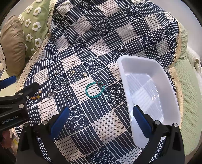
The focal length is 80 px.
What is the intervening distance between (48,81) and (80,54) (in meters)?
0.187

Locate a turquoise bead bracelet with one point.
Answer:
[95, 89]

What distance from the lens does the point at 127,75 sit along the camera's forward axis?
289 millimetres

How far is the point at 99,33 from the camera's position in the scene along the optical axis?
302 millimetres

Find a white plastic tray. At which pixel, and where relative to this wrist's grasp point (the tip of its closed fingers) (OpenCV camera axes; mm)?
[148,93], offset (188, 1, 130)

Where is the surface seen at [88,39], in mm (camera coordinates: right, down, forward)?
(-60, -214, 327)

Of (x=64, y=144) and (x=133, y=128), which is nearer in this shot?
(x=133, y=128)

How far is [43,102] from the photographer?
0.689ft

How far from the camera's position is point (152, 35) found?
24.6cm

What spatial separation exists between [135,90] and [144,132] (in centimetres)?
20.9

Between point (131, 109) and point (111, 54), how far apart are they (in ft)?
0.897

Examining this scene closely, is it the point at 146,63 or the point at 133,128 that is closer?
the point at 133,128

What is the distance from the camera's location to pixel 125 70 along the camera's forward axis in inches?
11.15

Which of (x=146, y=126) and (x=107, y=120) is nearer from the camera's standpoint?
(x=146, y=126)

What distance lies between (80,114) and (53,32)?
409mm

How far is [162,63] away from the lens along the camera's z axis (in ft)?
1.032

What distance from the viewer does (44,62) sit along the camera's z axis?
0.305 m

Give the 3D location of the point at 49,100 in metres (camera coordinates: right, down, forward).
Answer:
(-0.173, 0.057, 0.219)

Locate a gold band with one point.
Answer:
(72, 62)

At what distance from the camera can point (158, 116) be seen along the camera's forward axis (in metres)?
0.213
